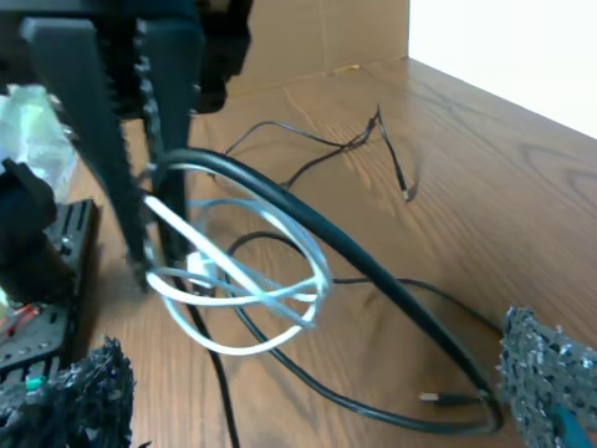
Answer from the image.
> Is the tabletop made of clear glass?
No, the tabletop has a brown wood-grain surface.
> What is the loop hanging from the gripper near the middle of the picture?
It is a bundle of thin white cable looped together with a thicker black cable.
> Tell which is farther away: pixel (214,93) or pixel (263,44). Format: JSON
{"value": "pixel (263,44)"}
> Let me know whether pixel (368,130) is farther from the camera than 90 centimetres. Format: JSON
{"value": false}
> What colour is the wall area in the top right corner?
It is white.
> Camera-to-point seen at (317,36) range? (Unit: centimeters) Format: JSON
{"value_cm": 92.9}
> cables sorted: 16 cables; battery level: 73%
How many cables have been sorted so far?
16 cables
